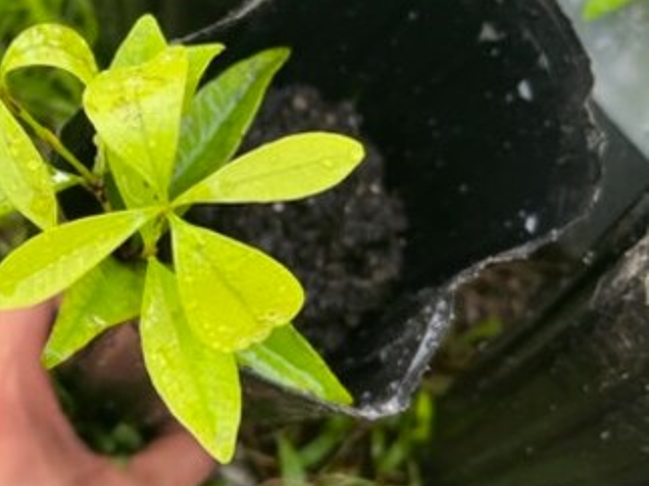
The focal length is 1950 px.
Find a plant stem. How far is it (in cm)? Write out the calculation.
Position in the image: (53, 141)
Endpoints: (1, 89), (101, 189)
Span in the image = sqrt((101 - 1)**2 + (189 - 89)**2) = 141 px
Physical span ~ 4.3 cm
Distance from the camera = focal length * physical span / span in the image = 1950 * 4.3 / 141 = 59.5 cm
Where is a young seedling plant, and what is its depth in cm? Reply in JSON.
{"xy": [123, 183], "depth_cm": 57.7}
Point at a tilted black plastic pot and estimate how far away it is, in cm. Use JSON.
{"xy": [430, 117], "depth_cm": 80.6}
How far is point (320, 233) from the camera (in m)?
0.829
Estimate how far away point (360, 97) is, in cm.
83.5
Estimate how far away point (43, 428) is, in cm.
78.4
